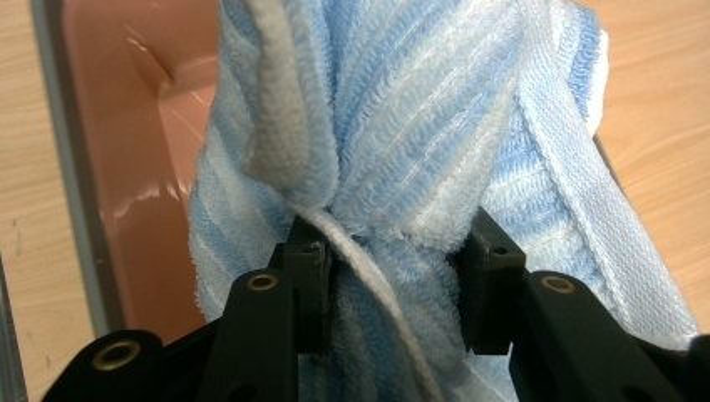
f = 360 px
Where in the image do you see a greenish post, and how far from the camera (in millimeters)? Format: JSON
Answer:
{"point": null, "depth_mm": null}
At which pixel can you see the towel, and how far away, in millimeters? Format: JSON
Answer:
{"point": [402, 158], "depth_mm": 80}
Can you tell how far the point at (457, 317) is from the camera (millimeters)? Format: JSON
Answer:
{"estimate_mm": 82}
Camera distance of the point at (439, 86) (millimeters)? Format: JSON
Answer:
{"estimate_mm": 81}
